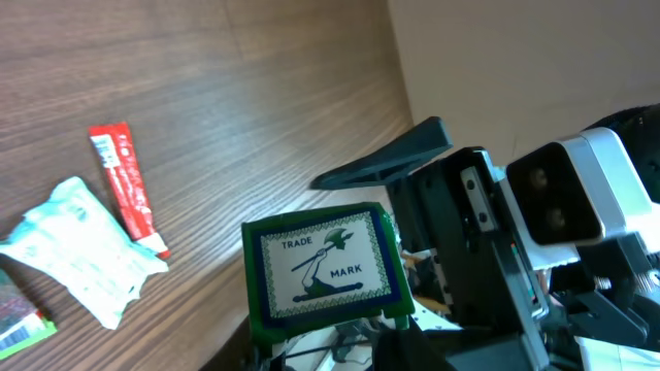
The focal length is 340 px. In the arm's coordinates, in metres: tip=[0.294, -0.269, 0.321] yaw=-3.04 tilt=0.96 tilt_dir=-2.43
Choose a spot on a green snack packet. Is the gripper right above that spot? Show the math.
Green snack packet: pixel (26, 328)
Where the gripper would land: (65, 229)
Gap right in the picture ≈ -0.022 m
Gap up in the picture ≈ -0.083 m
Picture right, in the arm's axes = (cos(yaw), sin(yaw)) = (cos(-3.04), sin(-3.04)) = (-0.995, -0.101)
Picture up, in the arm's axes = (-sin(yaw), cos(yaw)) = (0.101, -0.995)
Move = gap right × picture right + gap up × picture up = -0.022 × (-0.995, -0.101) + (-0.083) × (0.101, -0.995) = (0.014, 0.085) m
Goal = tip + move = (0.294, -0.269) + (0.014, 0.085) = (0.308, -0.184) m
Length of the move = √(0.014² + 0.085²) = 0.086 m
Lined up (within 0.02 m)? 0.086 ≥ 0.02, so no
